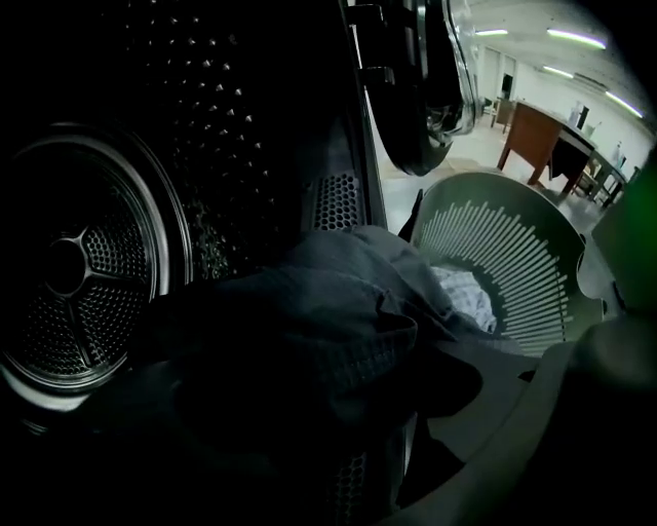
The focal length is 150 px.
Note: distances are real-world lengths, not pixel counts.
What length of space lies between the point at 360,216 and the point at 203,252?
378mm

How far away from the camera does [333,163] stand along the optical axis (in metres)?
0.13

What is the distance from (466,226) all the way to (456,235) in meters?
0.03

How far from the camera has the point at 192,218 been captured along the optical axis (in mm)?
287

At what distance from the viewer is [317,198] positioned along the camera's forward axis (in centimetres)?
13.6

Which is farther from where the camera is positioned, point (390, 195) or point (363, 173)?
point (390, 195)

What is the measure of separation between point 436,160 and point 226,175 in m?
0.42

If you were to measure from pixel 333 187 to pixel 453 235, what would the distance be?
321 millimetres

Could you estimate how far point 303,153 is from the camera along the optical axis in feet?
0.44

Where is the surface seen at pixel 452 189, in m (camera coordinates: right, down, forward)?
(0.193, -0.119, 0.200)

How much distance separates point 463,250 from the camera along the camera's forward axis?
0.33m

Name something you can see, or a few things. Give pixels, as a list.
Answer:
- garment (329, 308)

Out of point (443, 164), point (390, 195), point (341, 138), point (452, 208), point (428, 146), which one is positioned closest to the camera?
point (341, 138)

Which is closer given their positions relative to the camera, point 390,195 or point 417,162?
point 417,162

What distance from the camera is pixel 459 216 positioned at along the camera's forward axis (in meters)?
0.25

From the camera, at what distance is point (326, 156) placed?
0.434 ft

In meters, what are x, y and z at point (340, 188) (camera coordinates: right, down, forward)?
(0.007, -0.069, 0.136)

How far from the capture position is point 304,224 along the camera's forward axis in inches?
5.14
